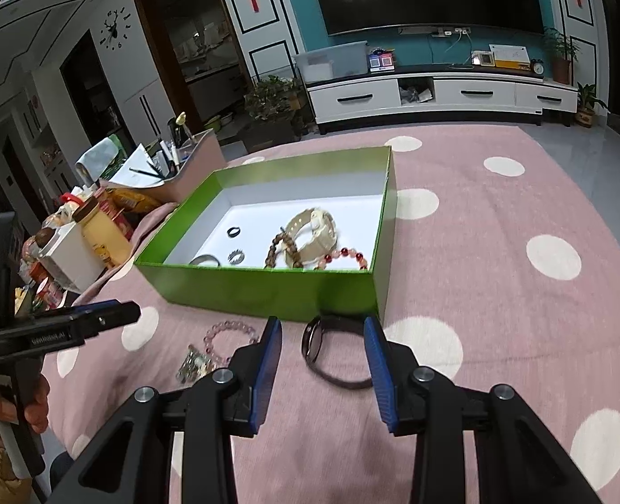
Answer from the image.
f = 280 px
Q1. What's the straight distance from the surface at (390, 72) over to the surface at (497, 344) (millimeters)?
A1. 1808 millimeters

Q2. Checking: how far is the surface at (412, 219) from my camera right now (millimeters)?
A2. 309 millimeters

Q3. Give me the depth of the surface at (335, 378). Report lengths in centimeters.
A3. 18.5 centimeters

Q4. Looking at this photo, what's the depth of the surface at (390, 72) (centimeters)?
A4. 144.9 centimeters

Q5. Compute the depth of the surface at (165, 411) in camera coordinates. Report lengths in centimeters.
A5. 6.6 centimeters

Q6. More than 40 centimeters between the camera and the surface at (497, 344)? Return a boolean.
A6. false

